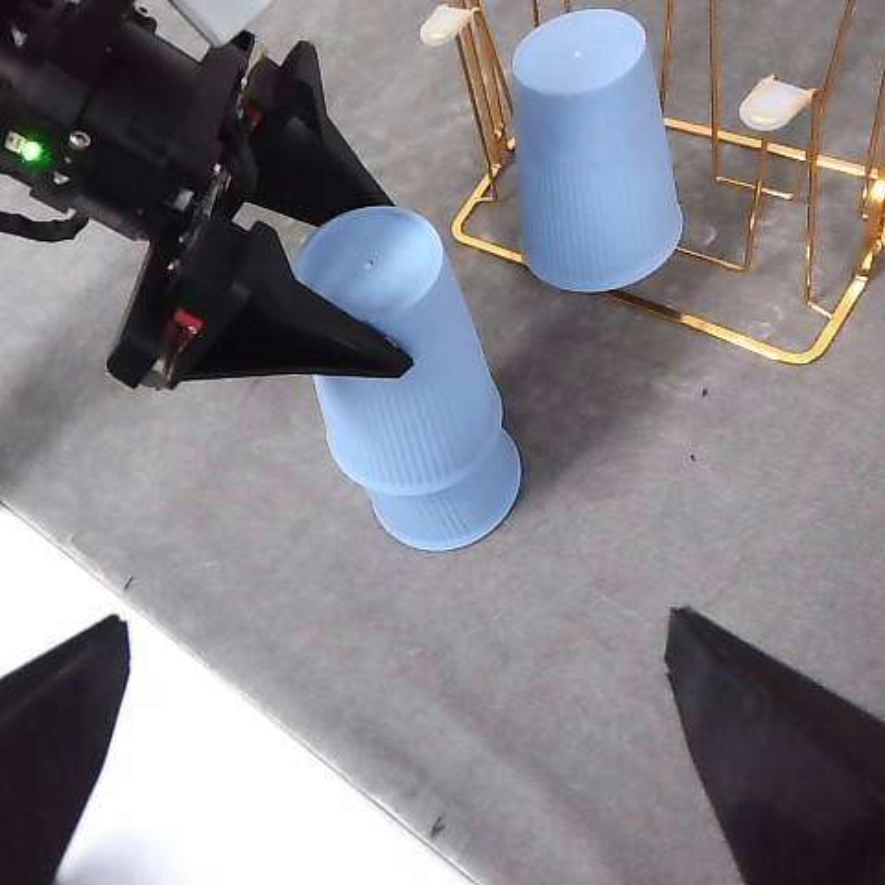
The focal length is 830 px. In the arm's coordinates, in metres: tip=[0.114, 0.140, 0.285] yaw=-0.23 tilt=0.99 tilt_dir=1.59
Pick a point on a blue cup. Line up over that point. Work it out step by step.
Blue cup: at (417, 437)
Going straight down, the gripper lands at: (633, 856)
Offset right in the image: about -0.051 m
Offset up in the image: about 0.144 m
Image right, in the arm's axes = (cos(yaw), sin(yaw)) = (cos(-0.23), sin(-0.23)) = (0.974, -0.228)
Image up, in the arm's axes = (-sin(yaw), cos(yaw)) = (0.228, 0.974)
Move = offset right * image right + offset up * image up = -0.051 * (0.974, -0.228) + 0.144 * (0.228, 0.974) = (-0.017, 0.152) m
New position = tip + move = (0.114, 0.140) + (-0.017, 0.152) = (0.097, 0.292) m
Distance to move = sqrt((-0.017)^2 + 0.152^2) = 0.153 m
Already lined up (within 0.02 m)? 0.153 >= 0.02, so no
